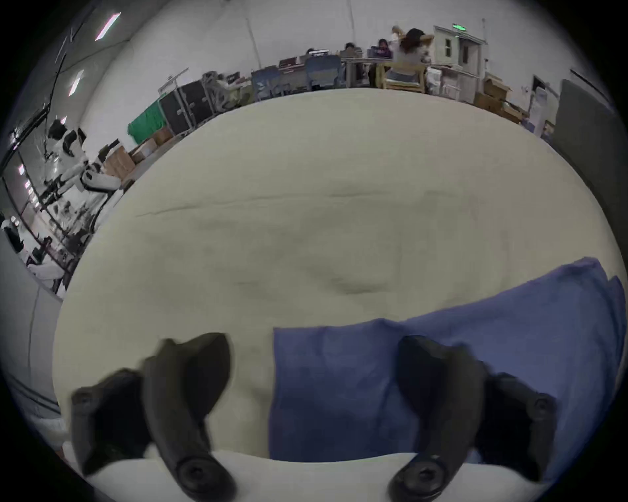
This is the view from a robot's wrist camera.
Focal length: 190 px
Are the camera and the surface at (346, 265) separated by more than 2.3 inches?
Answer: yes
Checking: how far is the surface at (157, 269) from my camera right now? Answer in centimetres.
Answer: 16.3 centimetres
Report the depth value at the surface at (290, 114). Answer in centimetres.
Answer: 42.3 centimetres
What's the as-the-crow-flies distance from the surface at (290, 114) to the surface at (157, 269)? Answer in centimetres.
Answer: 48.7 centimetres
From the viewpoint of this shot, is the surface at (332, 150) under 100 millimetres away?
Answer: no
